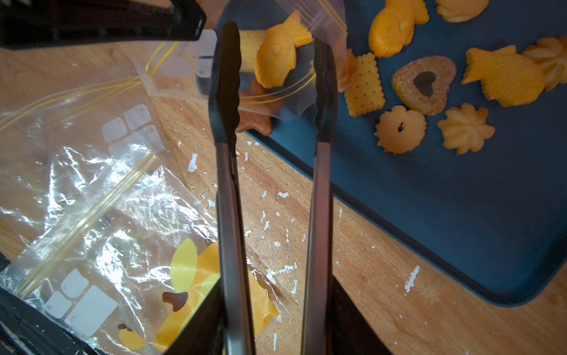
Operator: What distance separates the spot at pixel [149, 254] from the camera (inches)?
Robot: 8.1 in
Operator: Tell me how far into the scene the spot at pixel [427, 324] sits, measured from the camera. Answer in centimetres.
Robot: 20.6 cm
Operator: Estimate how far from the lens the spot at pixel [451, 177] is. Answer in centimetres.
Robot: 19.2 cm
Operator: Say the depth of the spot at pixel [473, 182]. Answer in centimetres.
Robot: 19.1 cm
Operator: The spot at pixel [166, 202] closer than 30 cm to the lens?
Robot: Yes
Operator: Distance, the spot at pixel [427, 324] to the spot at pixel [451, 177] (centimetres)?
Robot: 14.4 cm
